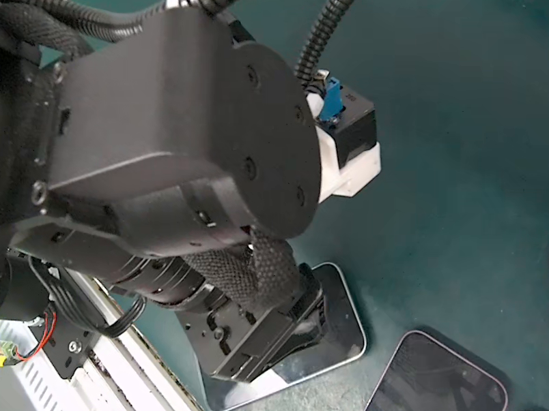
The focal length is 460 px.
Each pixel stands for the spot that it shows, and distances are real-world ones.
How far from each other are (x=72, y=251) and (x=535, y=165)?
310mm

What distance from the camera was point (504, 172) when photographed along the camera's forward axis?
1.123ft

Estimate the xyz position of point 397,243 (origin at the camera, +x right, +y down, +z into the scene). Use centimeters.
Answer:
(9.3, 2.7, 36.1)

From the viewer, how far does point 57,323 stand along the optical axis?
0.48 metres

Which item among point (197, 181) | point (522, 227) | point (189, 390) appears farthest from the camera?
point (189, 390)

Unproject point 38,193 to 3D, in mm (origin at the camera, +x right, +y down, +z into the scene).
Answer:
(-67, -3, 126)

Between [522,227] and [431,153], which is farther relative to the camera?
[431,153]

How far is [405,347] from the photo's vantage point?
1.107 feet

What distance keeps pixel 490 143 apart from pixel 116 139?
12.23 inches

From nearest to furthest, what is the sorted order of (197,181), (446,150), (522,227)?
1. (197,181)
2. (522,227)
3. (446,150)

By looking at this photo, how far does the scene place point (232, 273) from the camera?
7.75 inches

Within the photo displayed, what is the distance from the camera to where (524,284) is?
0.32 metres

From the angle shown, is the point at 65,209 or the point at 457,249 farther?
the point at 457,249

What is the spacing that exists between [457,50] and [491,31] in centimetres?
2.7

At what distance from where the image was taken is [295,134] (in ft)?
0.50

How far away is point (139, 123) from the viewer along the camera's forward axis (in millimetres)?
109

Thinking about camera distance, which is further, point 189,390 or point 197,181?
point 189,390

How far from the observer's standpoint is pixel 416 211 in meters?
0.36

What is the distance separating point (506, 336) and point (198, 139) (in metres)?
0.28

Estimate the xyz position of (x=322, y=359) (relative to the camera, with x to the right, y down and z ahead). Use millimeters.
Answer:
(36, 110, 362)

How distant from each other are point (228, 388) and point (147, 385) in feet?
0.29

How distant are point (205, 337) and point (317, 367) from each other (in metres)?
0.15

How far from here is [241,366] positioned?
239mm
